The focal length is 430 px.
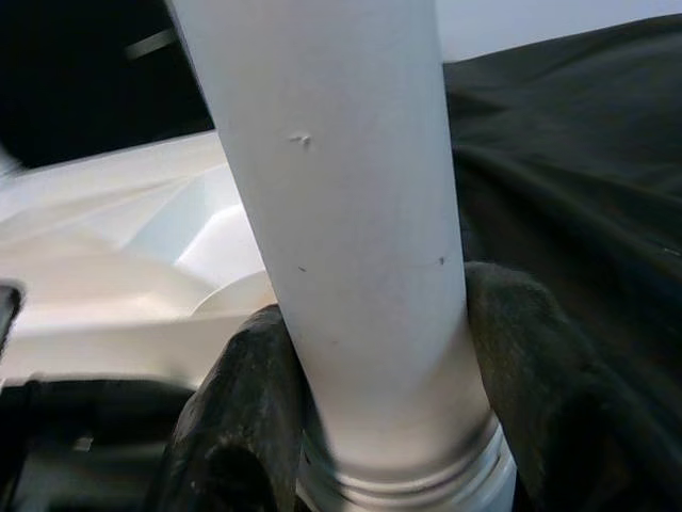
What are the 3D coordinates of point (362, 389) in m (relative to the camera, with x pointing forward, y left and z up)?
(0.078, -0.004, -0.025)

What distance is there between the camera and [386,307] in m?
0.071

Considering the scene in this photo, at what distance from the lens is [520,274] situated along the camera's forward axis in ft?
0.263

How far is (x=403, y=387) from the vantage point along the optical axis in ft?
0.254

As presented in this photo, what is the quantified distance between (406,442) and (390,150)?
0.054 m

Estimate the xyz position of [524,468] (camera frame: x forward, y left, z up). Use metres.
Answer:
(0.066, -0.028, -0.034)

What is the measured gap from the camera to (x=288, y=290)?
72 mm

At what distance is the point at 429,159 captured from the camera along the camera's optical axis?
0.212ft

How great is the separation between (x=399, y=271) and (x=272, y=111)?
1.20 inches

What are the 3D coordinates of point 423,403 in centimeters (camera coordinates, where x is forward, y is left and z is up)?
(7.9, -1.5, -2.8)

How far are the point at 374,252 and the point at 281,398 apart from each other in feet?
0.092

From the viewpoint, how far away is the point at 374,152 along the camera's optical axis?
0.061 m

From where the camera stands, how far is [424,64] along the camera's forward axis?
0.061 metres

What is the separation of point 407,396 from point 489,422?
0.78 inches

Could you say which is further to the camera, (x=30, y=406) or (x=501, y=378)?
(x=30, y=406)

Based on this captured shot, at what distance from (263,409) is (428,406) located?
0.032 meters

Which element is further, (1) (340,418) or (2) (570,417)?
(1) (340,418)

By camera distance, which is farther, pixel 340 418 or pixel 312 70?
pixel 340 418

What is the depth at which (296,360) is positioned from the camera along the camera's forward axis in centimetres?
7.7

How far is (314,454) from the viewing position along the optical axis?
8.6 cm

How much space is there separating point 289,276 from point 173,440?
29 mm
